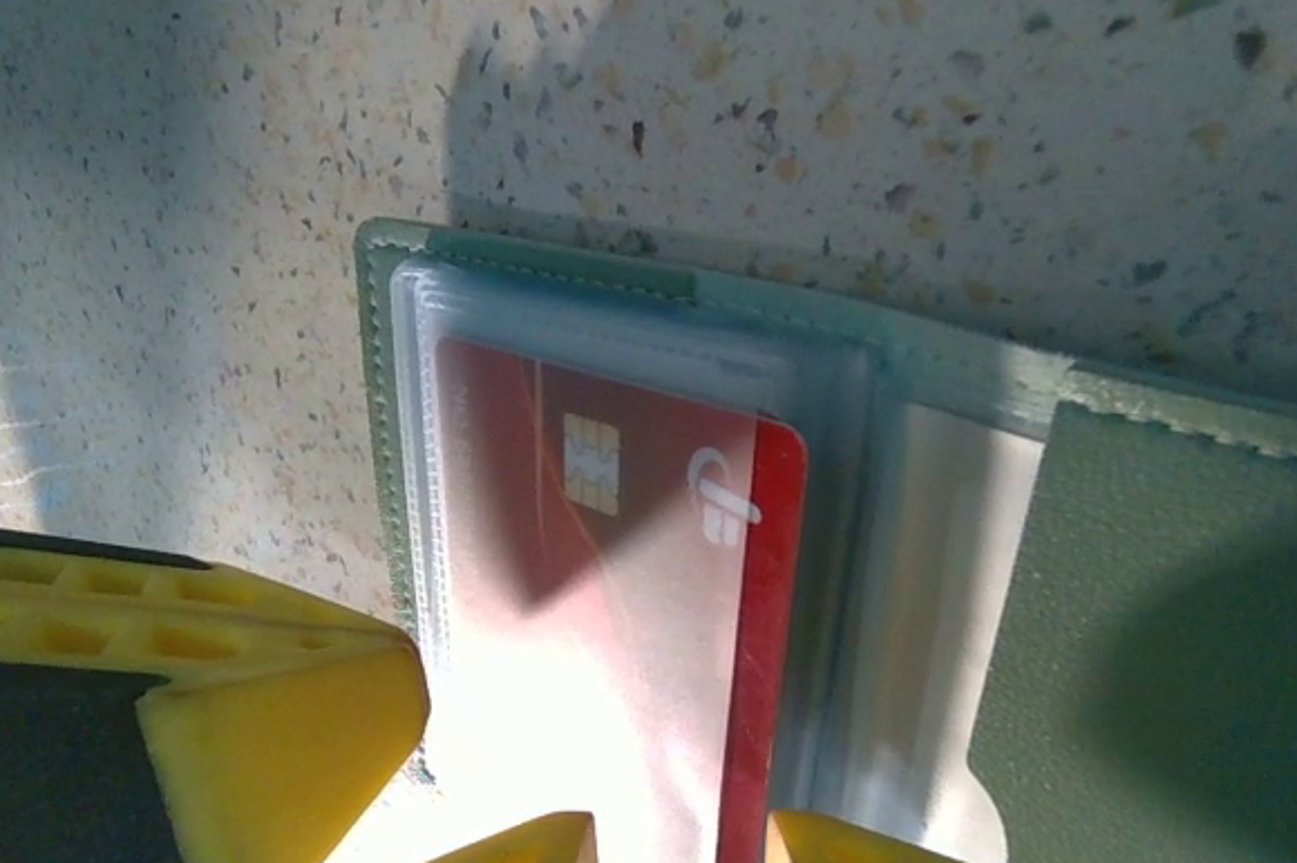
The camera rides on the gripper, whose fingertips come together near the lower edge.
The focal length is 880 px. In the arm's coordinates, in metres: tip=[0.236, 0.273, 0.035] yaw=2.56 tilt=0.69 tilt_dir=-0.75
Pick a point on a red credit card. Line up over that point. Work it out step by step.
Red credit card: pixel (622, 613)
Going straight down, the gripper lands at: (747, 798)
Gap right in the image: about -0.018 m
Gap up in the image: about 0.019 m
Image right, in the arm's axes = (cos(yaw), sin(yaw)) = (cos(2.56), sin(2.56)) = (-0.836, 0.549)
Image up, in the arm's axes = (-sin(yaw), cos(yaw)) = (-0.549, -0.836)
Move = gap right * image right + gap up * image up = -0.018 * (-0.836, 0.549) + 0.019 * (-0.549, -0.836) = (0.005, -0.026) m
Target = tip + move = (0.236, 0.273) + (0.005, -0.026) = (0.241, 0.247) m
Distance to move = sqrt(0.005^2 + (-0.026)^2) = 0.026 m
Lined up already (within 0.02 m)? 0.026 >= 0.02, so no
